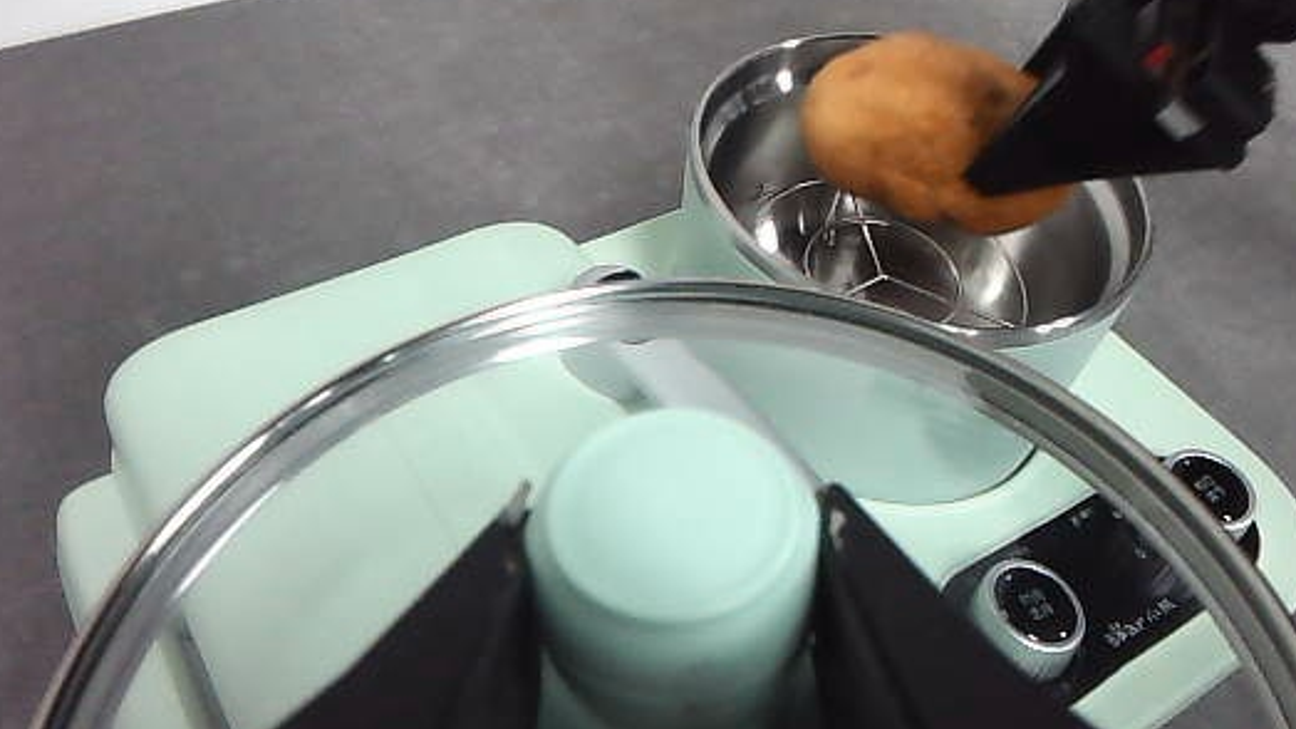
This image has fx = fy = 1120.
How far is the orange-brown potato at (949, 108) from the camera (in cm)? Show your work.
Real size ≈ 6.3 cm
Edges: (913, 217), (970, 46)
Size in pixels = √((970 - 913)² + (217 - 46)²) = 180 px
Depth = focal length · real size / size in pixels = 1120 · 6.3 / 180 = 39.2 cm
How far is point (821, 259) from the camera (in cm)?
39.9
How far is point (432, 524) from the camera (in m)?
0.326
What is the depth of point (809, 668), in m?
0.105
